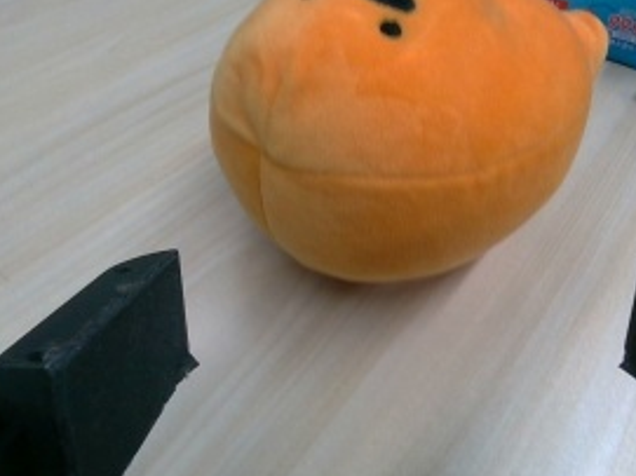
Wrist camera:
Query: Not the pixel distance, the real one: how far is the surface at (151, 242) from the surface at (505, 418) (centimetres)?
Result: Approx. 15.3 cm
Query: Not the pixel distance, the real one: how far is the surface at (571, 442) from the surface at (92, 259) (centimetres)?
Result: Approx. 19.1 cm
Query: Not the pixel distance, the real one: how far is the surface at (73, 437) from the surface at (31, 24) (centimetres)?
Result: Approx. 33.3 cm
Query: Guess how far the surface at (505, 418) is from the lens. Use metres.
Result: Approx. 0.169 m
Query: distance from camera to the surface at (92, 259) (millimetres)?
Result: Approx. 212 mm
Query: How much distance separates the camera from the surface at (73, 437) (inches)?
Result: Approx. 2.5 in
